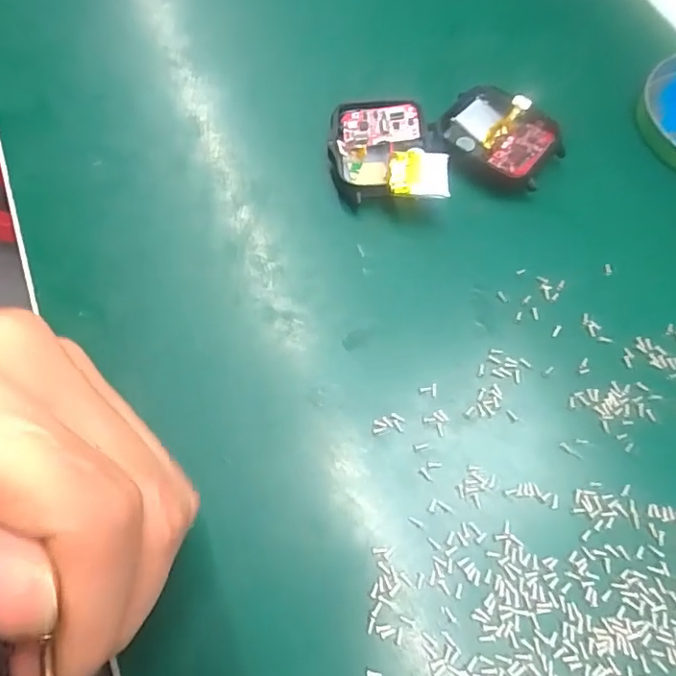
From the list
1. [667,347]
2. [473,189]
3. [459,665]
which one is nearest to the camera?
[459,665]

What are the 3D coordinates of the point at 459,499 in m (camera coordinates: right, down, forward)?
(0.037, 0.049, 0.167)

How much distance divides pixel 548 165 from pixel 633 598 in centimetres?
15.2

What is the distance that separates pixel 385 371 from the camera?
185 millimetres

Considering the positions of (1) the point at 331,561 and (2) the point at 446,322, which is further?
(2) the point at 446,322

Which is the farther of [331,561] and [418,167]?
[418,167]

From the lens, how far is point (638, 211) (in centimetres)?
21.6

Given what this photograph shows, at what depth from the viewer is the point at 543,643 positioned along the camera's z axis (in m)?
0.151

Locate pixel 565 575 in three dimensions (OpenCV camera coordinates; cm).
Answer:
(6.5, 6.9, 15.8)

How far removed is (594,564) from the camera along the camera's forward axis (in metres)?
0.160

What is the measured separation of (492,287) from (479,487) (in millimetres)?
71

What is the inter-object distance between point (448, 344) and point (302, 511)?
0.240 feet

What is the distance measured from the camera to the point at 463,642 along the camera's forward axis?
5.97 inches

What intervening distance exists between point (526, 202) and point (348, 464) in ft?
0.399

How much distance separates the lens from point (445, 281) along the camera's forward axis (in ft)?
0.651

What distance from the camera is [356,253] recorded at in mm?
204

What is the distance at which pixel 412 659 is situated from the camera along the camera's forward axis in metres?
0.150

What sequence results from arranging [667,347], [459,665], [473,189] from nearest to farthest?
[459,665] → [667,347] → [473,189]

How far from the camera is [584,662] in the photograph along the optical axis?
149mm

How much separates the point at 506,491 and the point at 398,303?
0.236 ft

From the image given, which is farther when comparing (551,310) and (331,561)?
(551,310)

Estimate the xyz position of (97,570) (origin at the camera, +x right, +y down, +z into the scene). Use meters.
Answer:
(-0.044, 0.042, 0.099)

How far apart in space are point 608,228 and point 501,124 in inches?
2.29
